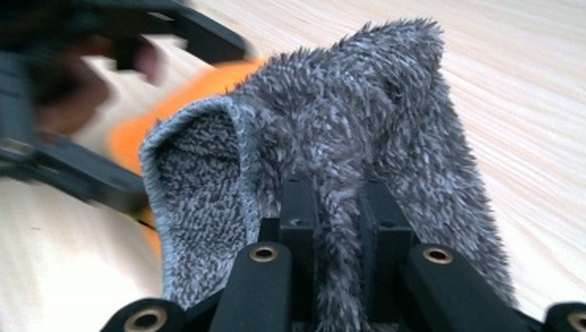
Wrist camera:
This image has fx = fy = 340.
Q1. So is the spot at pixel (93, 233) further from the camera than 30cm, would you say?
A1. no

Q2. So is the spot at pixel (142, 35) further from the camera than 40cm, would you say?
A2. no

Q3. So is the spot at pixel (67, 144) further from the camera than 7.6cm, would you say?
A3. yes

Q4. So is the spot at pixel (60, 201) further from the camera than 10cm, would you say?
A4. yes

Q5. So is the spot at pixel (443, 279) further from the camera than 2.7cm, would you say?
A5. yes

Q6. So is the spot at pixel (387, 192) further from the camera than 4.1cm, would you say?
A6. yes

